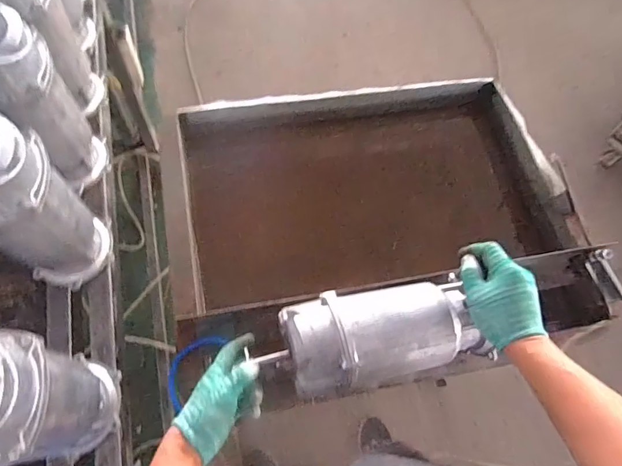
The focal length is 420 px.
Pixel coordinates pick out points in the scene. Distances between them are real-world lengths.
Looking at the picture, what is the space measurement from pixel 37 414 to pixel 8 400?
0.160 ft

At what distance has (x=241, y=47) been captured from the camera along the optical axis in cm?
211.4

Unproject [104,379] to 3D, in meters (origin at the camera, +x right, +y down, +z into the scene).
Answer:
(-0.308, 0.219, 0.607)

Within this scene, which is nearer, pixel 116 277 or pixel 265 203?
pixel 116 277

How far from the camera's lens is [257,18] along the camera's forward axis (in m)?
2.22

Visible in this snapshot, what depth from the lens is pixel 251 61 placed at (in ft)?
6.85

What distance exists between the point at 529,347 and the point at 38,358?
0.53m

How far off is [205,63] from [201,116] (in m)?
1.34

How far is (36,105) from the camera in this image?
1.844ft

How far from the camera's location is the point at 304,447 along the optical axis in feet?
4.58

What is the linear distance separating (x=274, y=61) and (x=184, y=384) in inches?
72.38

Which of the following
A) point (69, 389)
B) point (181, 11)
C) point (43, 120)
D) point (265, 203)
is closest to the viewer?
point (69, 389)

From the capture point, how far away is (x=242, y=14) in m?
2.20

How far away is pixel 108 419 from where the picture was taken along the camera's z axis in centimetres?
58.8

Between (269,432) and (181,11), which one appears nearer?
(269,432)

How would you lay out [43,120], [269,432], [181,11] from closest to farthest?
[43,120]
[269,432]
[181,11]

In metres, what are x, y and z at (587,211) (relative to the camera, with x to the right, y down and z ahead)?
(1.394, -0.106, 2.221)

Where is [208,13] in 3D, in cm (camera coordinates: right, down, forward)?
(-52.3, -111.6, 212.9)

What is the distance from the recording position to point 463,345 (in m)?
0.61

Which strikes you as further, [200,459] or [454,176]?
[454,176]

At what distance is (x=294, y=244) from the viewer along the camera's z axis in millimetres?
970

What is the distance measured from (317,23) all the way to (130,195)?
137.7 centimetres

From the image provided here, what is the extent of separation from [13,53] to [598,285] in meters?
0.97
